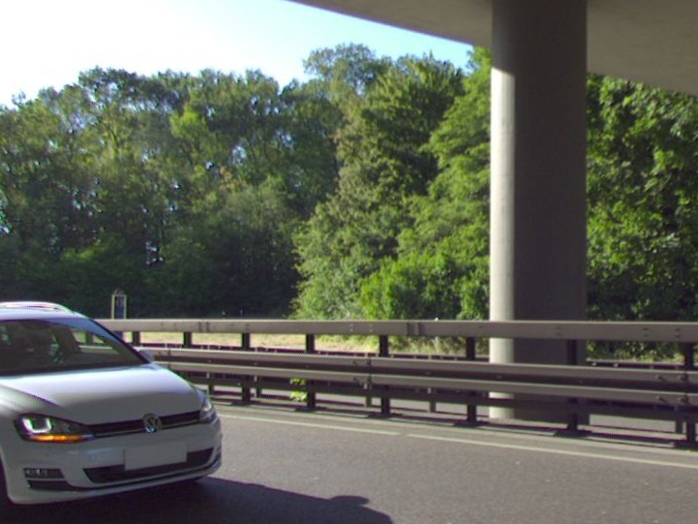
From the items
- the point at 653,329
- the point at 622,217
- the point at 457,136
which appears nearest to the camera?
the point at 653,329

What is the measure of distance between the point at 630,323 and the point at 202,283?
72.1 m

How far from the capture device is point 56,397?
886cm

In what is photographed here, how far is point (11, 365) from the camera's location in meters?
9.17

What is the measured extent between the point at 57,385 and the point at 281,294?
235 feet

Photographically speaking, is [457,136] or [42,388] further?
[457,136]

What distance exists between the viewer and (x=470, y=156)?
5056cm

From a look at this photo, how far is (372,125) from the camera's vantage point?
174 feet

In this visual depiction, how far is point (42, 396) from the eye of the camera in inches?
343

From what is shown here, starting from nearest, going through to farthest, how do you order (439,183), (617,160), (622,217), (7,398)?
(7,398) → (617,160) → (622,217) → (439,183)

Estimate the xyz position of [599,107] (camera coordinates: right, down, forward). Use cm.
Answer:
(734, -439, 2785)

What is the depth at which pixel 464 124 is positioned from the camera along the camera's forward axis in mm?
45344

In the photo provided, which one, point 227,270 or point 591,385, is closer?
point 591,385

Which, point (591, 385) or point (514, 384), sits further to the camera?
point (514, 384)

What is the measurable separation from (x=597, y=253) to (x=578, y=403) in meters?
22.1

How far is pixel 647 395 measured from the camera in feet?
29.1

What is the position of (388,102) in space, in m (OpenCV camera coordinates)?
(2.26, -8.40, 52.59)

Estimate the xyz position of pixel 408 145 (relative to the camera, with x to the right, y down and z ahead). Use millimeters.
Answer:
(3272, -6087, 52341)

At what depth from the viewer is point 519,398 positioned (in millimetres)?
11334

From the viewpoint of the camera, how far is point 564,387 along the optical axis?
378 inches

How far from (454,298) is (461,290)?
1.24ft

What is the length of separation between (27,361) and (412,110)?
4425cm

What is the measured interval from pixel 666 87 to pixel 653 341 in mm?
8875
